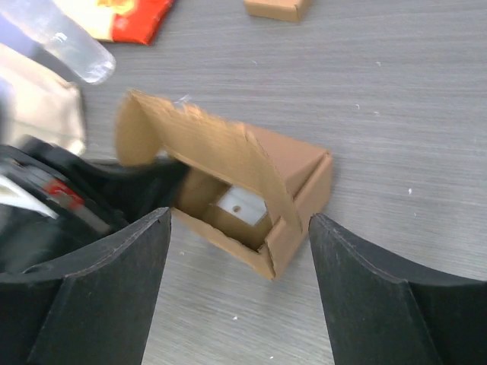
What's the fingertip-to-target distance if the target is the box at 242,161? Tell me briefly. I estimate 0.041 m.
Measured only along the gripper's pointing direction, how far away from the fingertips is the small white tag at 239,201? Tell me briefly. 0.100 m from the fingertips.
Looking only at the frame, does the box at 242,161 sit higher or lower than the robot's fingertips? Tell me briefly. In the frame, the box at 242,161 appears higher than the robot's fingertips.
